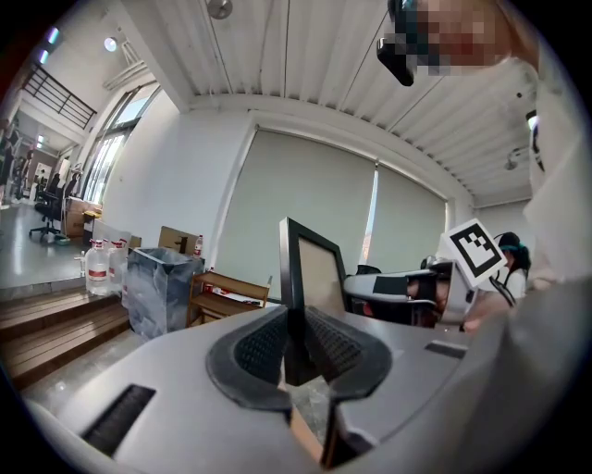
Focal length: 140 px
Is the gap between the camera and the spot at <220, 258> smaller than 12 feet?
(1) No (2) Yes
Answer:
2
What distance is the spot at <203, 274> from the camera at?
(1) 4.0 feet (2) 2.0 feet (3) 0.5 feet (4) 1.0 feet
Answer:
1
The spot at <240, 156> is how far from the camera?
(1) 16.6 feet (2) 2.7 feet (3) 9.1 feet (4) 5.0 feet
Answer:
4
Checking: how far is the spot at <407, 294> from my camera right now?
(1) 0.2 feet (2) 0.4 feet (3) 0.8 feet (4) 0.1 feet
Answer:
2
